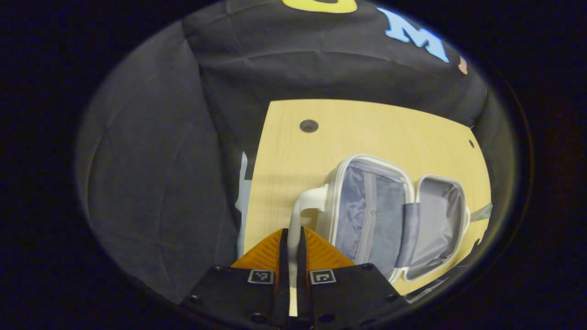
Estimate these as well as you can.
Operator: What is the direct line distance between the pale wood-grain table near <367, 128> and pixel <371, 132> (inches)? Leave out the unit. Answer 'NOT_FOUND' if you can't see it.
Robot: 0.8
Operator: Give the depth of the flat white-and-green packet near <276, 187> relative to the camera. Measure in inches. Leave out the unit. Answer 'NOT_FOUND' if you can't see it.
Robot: NOT_FOUND
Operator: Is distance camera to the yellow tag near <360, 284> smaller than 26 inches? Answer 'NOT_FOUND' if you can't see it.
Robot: NOT_FOUND
